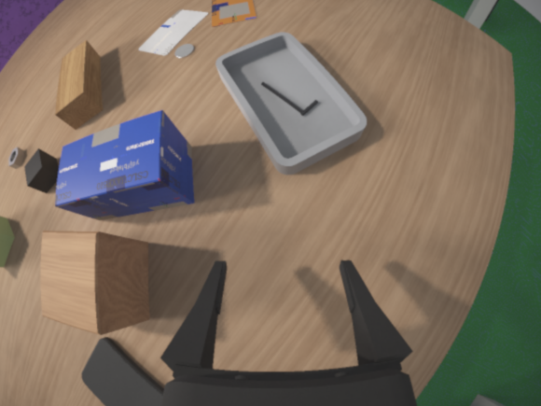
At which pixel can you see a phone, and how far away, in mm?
[121,384], 148 mm

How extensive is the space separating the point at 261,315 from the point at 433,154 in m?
0.191

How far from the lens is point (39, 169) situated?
0.179m

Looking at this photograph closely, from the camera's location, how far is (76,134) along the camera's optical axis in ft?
0.722

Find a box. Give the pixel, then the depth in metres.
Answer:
(126,170), 0.137 metres

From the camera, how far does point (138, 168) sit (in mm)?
137

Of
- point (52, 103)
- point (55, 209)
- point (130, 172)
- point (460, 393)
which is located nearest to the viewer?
point (130, 172)

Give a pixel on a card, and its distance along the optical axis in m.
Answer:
[172, 32], 0.244 m

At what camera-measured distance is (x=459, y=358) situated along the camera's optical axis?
783mm

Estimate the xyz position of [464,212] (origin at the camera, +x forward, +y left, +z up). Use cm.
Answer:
(17.0, -16.5, -0.9)

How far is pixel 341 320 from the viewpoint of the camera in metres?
0.161

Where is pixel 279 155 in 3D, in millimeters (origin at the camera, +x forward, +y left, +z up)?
(174, -6, 33)

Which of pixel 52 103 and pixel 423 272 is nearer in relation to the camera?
pixel 423 272

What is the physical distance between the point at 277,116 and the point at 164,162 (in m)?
0.101

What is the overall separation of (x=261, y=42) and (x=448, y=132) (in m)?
0.195

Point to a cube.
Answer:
[94,280]

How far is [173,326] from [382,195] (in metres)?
0.189

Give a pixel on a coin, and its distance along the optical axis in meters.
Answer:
(184, 50), 0.230 meters

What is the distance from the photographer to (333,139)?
0.570 ft

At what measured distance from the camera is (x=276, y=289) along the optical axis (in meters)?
0.170

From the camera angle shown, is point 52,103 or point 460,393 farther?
point 460,393

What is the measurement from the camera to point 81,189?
13.7 centimetres

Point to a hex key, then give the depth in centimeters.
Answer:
(289, 102), 19.7 centimeters
